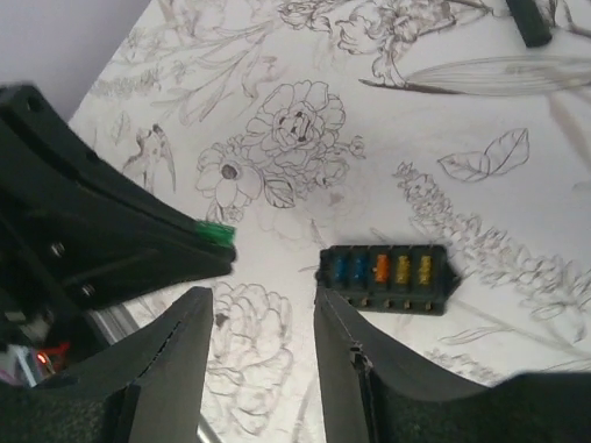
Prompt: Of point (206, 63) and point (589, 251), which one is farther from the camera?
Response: point (206, 63)

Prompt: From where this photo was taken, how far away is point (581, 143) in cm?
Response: approximately 33.3 cm

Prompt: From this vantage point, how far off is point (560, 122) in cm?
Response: approximately 34.4 cm

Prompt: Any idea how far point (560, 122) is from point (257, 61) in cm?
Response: approximately 31.0 cm

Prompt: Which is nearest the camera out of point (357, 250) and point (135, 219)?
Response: point (135, 219)

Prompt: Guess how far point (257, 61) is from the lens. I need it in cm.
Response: approximately 51.6 cm

